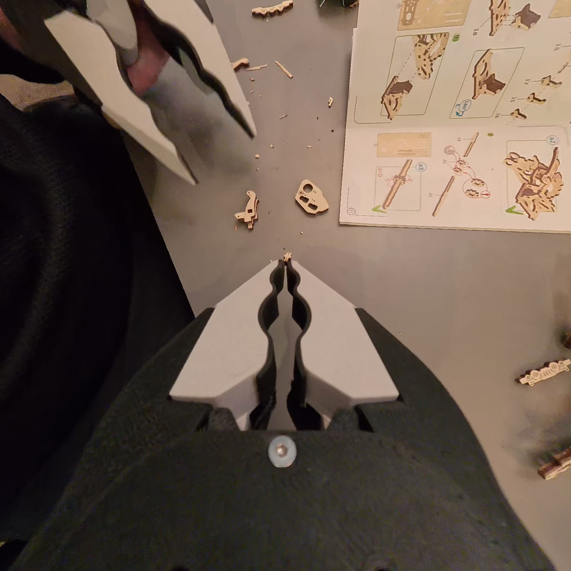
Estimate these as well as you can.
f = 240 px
**Question:** Say whether pixel column 3, row 337 is located less than 20 cm from the camera that shot this. (Y/N)
**Answer:** Y.

**Question:** Say whether pixel column 99, row 408 is located less than 8 cm from the camera that shot this. (Y/N)
**Answer:** N.

**Question:** Say whether pixel column 106, row 194 is located less than 30 cm from the camera that shot this. (Y/N)
**Answer:** Y.

**Question:** Say whether pixel column 323, row 185 is located less than 40 cm from the camera that shot this. (Y/N)
**Answer:** Y.

**Question:** Say whether pixel column 121, row 520 is located less than 9.8 cm from the camera that shot this. (Y/N)
**Answer:** Y.

**Question:** Say whether pixel column 406, row 321 is located less than 37 cm from the camera that shot this. (Y/N)
**Answer:** Y.

